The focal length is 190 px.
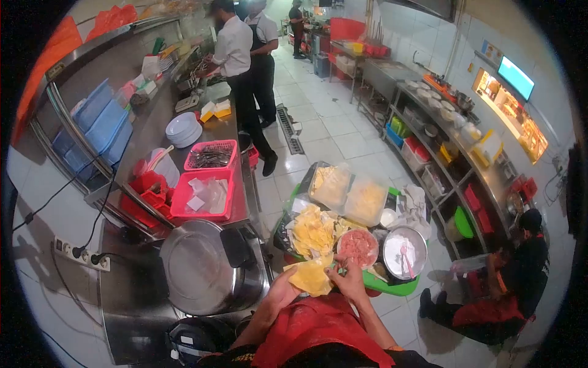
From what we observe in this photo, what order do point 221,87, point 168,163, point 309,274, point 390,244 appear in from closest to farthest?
point 309,274, point 390,244, point 168,163, point 221,87

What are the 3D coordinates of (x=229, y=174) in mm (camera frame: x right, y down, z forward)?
(-293, -76, 808)

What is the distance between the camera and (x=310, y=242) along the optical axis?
2.328 ft

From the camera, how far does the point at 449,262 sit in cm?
138.9

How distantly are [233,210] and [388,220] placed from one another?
70.9 centimetres

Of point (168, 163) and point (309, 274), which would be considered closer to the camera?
point (309, 274)

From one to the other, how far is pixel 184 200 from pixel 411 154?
2034mm

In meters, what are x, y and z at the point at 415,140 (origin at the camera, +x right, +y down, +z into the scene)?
(1.300, -0.547, 1.666)

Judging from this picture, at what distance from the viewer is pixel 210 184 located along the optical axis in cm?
86.9

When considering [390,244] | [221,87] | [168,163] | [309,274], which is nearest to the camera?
[309,274]

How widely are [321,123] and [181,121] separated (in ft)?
6.33

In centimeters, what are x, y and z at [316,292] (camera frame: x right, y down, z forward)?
(5.5, 25.2, 42.1)

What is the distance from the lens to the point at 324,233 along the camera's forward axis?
2.350ft

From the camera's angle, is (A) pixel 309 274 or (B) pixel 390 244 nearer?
(A) pixel 309 274

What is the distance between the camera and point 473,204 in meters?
1.02

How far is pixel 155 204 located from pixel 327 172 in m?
0.79

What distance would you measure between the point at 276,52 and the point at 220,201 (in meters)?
6.11

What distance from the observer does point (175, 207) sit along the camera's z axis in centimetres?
73.0

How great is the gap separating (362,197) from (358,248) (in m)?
0.23

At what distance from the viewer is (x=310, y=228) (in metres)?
0.73

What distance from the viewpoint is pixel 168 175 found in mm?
826

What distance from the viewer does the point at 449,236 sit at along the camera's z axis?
126.6 centimetres

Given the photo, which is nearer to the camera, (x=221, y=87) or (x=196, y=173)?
(x=196, y=173)
